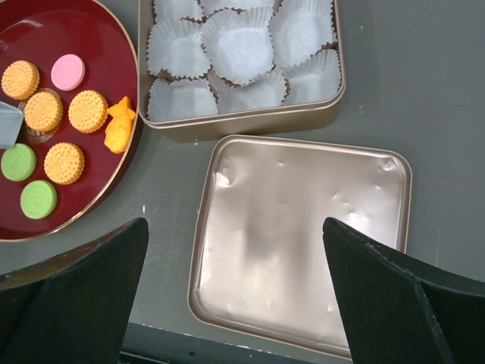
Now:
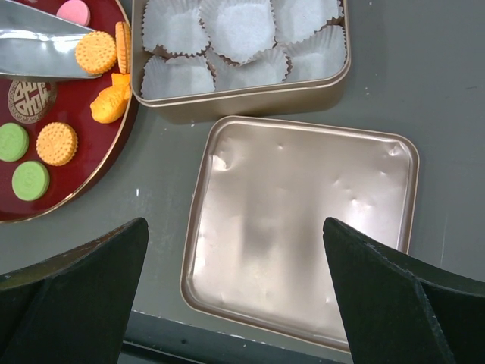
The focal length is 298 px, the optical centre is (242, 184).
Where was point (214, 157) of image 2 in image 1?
[218, 174]
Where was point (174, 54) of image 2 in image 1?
[178, 78]
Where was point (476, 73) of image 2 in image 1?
[461, 93]
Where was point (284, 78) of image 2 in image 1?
[283, 99]
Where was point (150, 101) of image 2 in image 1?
[156, 124]
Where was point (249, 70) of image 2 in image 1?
[249, 91]
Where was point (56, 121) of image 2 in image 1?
[63, 142]
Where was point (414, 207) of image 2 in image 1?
[409, 218]
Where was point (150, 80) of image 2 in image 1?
[155, 101]
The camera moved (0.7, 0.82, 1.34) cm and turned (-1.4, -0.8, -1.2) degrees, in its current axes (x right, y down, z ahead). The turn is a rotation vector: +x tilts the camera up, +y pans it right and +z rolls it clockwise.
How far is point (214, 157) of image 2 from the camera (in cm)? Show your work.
Same point in image 1: (218, 174)
Lens distortion: small
Without the rotation = (218, 174) rotated by (1.4, 0.8, 1.2) degrees = (222, 166)
Parallax in y = 166 - 157 = 9 px, too small to triangulate
Depth ≈ 29.3 cm
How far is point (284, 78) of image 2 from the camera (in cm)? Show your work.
Same point in image 1: (283, 99)
Lens distortion: small
Without the rotation = (283, 99) rotated by (1.4, 0.8, 1.2) degrees = (289, 92)
Parallax in y = 92 - 78 = 14 px
Pixels from centre = 92 - 184 = -92 px
Depth = (focal length · move down - pixels from centre · move ahead) / parallax = (298 · 0.82 - (-92) · 1.34) / 14 = (244.36 - (-123.28)) / 14 = 367.64 / 14 = 26.3 cm
